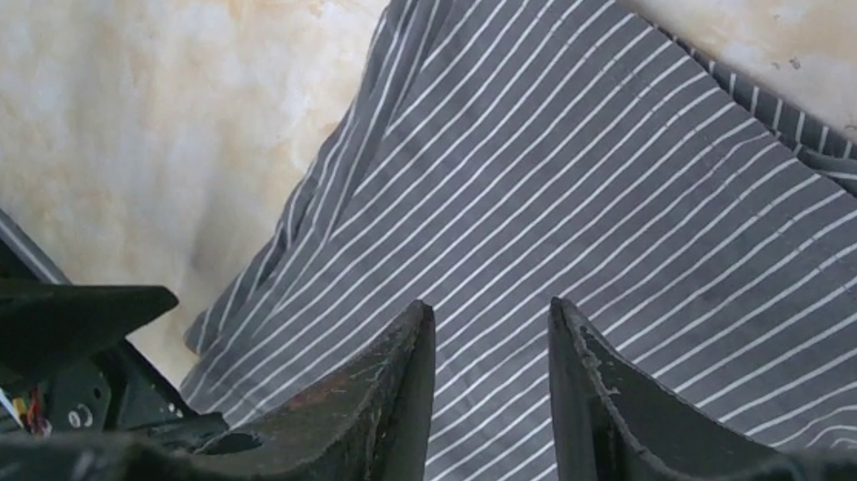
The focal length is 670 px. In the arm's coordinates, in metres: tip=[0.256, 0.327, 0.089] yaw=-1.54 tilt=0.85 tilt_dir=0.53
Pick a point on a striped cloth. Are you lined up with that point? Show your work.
Striped cloth: pixel (556, 162)
Spot straight below the gripper: (606, 256)
Offset right in the picture ~ -0.017 m
Offset up in the picture ~ 0.030 m
Picture right, in the arm's axes = (cos(yaw), sin(yaw)) = (cos(-1.54), sin(-1.54)) = (0.031, -1.000)
Picture up, in the arm's axes = (-sin(yaw), cos(yaw)) = (1.000, 0.031)
Move = offset right * picture right + offset up * picture up = -0.017 * (0.031, -1.000) + 0.030 * (1.000, 0.031) = (0.029, 0.018) m
Goal = tip + move = (0.256, 0.327) + (0.029, 0.018) = (0.285, 0.345) m
Distance to move = sqrt(0.029**2 + 0.018**2) = 0.034 m
Lined up (within 0.02 m)? 0.034 >= 0.02, so no
